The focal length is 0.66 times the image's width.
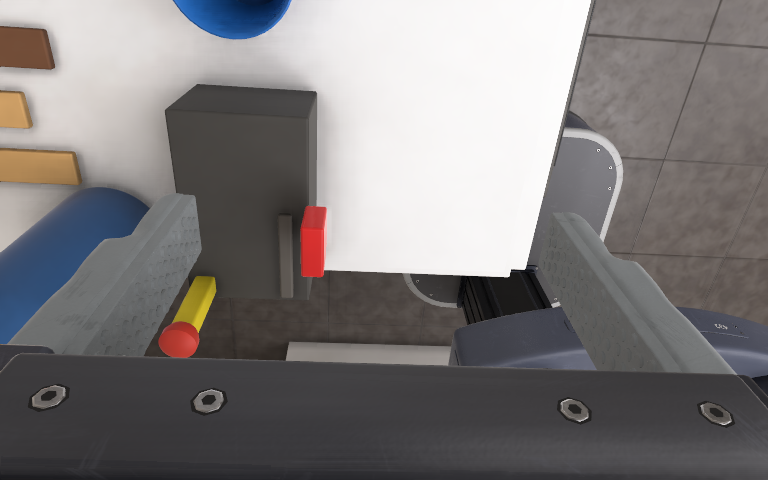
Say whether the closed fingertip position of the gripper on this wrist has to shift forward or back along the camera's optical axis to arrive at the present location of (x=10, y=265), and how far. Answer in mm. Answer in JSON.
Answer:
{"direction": "forward", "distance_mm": 179}

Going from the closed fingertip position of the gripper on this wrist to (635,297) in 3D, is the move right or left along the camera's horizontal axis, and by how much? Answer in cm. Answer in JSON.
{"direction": "right", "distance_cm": 6.2}

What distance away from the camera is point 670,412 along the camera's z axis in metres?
0.073

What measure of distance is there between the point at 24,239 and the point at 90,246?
44 mm

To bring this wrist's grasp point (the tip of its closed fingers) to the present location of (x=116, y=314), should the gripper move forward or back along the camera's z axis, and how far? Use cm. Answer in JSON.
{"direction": "back", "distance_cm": 5.7}

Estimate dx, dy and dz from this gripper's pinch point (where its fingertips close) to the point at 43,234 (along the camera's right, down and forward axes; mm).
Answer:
(-251, -1, 217)

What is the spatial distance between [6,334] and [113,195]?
6.77 inches

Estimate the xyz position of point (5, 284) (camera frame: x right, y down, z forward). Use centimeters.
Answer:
(-24.1, 2.8, 32.5)

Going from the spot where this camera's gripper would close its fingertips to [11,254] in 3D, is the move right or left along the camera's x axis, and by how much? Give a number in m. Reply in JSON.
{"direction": "left", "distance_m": 0.258}

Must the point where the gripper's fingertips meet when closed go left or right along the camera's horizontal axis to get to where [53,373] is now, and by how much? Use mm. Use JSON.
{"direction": "left", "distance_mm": 43}

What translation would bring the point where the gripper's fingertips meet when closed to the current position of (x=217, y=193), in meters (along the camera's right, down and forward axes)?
(-0.123, -0.032, 0.222)

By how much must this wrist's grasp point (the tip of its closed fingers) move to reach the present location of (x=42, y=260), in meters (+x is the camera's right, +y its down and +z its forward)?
(-0.234, 0.017, 0.190)

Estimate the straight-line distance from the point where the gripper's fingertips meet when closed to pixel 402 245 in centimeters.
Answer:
34.3

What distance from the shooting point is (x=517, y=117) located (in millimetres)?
447

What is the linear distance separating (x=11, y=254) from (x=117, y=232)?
76 millimetres

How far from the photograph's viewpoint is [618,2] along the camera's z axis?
1.190 metres

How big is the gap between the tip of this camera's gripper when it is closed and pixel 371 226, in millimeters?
331

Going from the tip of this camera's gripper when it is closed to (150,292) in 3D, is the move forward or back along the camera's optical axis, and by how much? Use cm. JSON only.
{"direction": "back", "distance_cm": 4.0}

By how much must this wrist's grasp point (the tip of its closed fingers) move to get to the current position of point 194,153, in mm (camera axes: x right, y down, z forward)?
(-134, -60, 206)

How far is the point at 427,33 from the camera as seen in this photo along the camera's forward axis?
1.346 ft
